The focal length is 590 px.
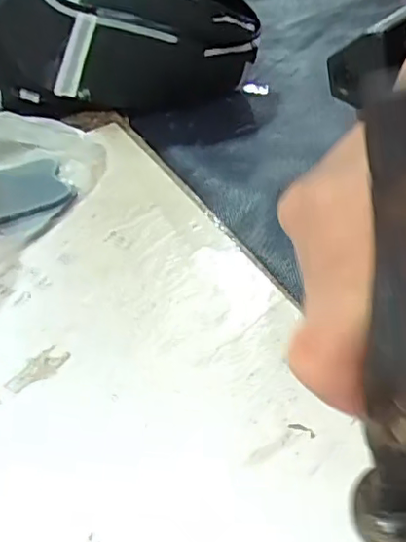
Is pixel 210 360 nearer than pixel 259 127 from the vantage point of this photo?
Yes

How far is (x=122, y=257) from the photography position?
1.133 ft

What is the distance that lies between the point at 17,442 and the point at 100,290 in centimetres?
10.0

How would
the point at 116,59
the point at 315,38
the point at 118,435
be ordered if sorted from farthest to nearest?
1. the point at 315,38
2. the point at 116,59
3. the point at 118,435

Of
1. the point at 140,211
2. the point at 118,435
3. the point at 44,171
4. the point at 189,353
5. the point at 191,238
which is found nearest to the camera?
the point at 118,435

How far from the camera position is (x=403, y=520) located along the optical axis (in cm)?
15.7

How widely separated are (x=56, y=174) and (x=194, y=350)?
0.688 feet

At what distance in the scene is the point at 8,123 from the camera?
0.458 m

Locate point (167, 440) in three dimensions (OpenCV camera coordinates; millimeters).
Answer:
(-14, 70, 236)

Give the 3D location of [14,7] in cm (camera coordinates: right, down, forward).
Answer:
(-14.6, -20.4, 50.0)

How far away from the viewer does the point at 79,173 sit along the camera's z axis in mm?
422

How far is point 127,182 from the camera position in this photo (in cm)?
40.8

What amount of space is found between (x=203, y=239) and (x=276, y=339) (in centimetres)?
9.1

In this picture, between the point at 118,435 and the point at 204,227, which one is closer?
the point at 118,435

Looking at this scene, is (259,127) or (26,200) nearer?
(26,200)

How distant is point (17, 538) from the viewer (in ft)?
0.704

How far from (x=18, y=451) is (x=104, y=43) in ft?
1.122

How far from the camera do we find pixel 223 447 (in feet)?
0.749

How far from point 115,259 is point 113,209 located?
5.1cm

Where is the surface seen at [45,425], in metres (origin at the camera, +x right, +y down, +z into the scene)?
(-0.069, 0.068, 0.257)

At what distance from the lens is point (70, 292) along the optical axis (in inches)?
12.82

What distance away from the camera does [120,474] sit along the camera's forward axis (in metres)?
0.228

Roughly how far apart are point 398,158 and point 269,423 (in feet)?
0.480
